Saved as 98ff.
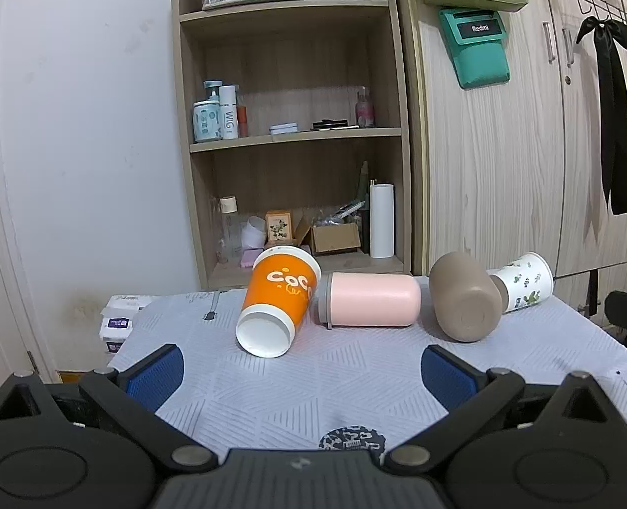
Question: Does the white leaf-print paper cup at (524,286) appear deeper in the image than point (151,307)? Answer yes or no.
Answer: No

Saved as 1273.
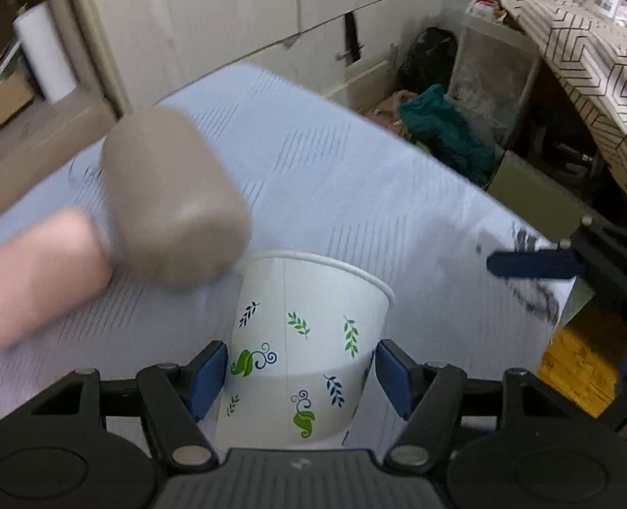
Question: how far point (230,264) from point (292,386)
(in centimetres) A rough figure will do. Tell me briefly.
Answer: About 11 cm.

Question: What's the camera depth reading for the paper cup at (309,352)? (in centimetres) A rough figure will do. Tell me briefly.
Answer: Depth: 12 cm.

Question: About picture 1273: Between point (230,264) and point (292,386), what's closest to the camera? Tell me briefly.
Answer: Closer: point (292,386)

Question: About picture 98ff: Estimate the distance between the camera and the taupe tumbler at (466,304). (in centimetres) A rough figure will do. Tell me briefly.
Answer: Looks like 36 cm.

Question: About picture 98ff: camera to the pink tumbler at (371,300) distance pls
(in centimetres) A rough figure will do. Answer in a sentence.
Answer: It's about 41 cm away.

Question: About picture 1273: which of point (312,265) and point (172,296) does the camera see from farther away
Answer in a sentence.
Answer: Point (172,296) sits farther back.

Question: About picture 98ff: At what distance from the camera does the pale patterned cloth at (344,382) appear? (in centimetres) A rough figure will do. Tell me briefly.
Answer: Maybe 33 cm.

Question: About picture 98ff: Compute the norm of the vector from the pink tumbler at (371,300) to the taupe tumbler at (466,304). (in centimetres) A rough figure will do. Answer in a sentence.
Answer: It's about 11 cm.

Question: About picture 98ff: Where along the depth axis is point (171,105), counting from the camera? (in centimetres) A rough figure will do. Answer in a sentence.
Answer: I'd estimate 101 cm.

